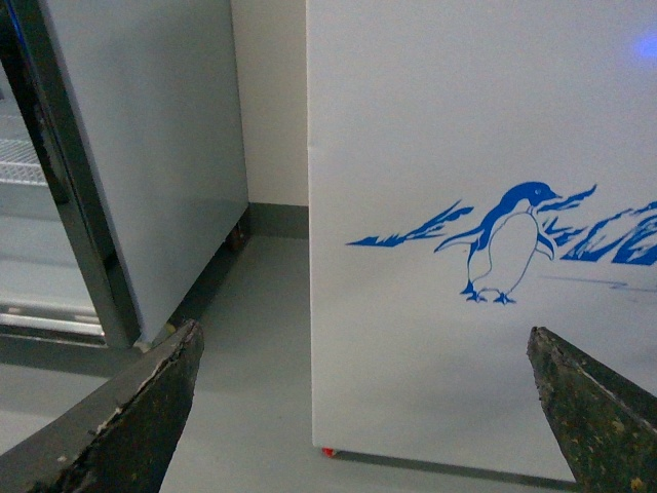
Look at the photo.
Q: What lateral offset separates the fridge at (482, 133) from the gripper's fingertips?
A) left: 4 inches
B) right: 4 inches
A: B
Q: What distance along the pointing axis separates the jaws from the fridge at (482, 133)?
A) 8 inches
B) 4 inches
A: A
